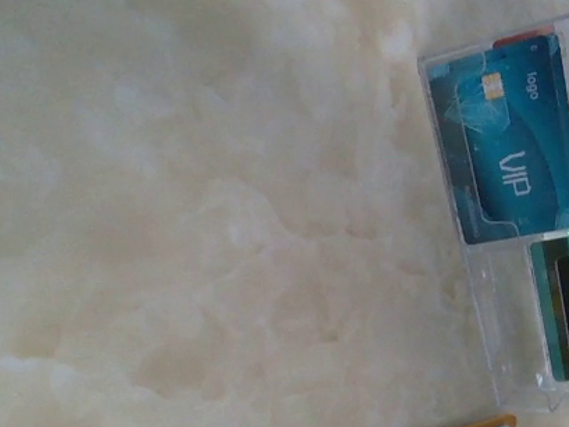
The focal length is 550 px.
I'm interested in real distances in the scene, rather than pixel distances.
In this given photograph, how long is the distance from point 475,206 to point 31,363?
20.7cm

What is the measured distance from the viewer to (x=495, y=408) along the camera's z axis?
29.7 cm

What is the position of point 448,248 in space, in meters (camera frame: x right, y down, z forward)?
(0.083, 0.018, 0.272)

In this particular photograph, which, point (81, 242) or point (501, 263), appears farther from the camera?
point (501, 263)

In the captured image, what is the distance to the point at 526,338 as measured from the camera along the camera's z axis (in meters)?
0.298

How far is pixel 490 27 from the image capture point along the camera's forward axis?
30.5cm

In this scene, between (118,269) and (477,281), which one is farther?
(477,281)

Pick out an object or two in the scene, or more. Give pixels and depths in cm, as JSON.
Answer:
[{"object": "cards", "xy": [514, 156], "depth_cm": 25.5}]

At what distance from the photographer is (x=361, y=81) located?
23.5cm

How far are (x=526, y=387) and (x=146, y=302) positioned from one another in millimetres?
241

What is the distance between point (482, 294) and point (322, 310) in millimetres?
117

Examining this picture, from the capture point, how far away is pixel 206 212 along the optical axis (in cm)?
18.4

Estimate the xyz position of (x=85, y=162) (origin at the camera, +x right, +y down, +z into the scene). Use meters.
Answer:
(-0.056, -0.014, 0.160)

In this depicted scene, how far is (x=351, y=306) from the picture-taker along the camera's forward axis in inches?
8.86

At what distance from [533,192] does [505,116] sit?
39mm

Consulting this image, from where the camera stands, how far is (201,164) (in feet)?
0.603

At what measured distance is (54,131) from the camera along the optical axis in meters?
0.155

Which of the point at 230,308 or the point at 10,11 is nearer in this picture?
the point at 10,11
